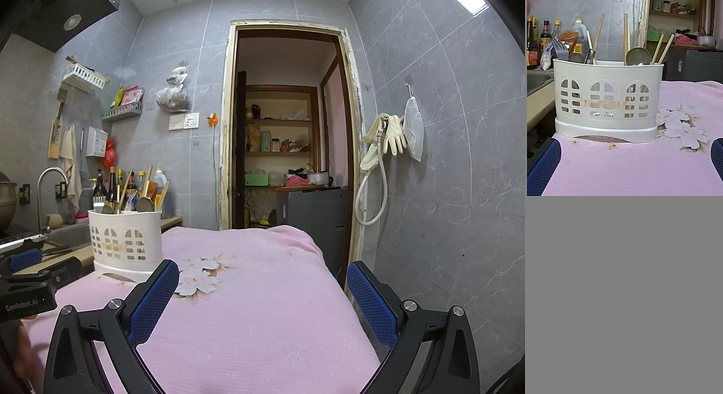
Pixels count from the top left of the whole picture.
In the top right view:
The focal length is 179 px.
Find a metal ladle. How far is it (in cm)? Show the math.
Pixel: (637, 57)
Opposite edges: (625, 56), (649, 55)
Size in pixels = √((649 - 625)² + (56 - 55)²) = 24 px
Real size ≈ 4.3 cm
Distance from the camera = focal length · real size / size in pixels = 179 · 4.3 / 24 = 32.1 cm
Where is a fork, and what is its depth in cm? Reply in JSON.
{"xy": [560, 50], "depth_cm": 30.8}
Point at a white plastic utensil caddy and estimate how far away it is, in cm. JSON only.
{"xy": [608, 98], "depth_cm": 26.8}
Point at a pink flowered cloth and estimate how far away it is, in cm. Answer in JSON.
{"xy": [633, 183], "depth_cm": 19.6}
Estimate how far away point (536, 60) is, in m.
0.777
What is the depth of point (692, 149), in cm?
27.1
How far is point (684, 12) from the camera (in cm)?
209.1
